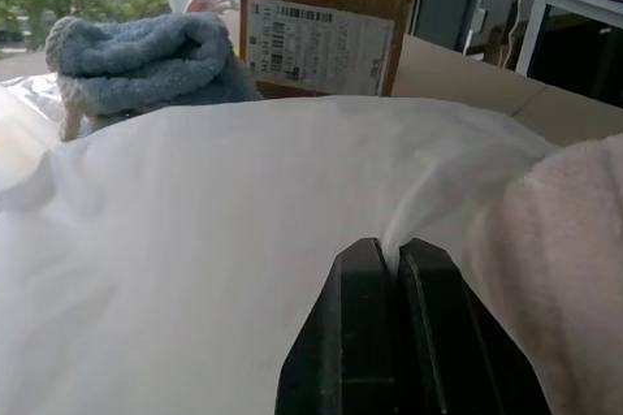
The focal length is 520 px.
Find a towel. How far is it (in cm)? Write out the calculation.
Position in the image: (138, 66)
Opposite edges: (50, 68), (240, 62)
Size in pixels = √((240 − 50)² + (68 − 62)²) = 190 px
Actual size ≈ 12.8 cm
Depth = focal length × actual size / size in pixels = 520 × 12.8 / 190 = 35.0 cm
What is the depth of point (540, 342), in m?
0.097
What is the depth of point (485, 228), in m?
0.111
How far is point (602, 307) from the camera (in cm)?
9.2
